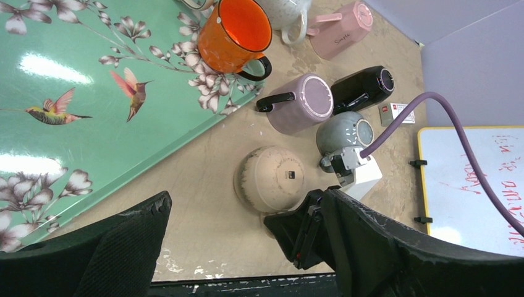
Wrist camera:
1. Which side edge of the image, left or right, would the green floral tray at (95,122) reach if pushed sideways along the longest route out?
right
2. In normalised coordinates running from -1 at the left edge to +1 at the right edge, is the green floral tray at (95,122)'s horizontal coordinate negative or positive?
negative
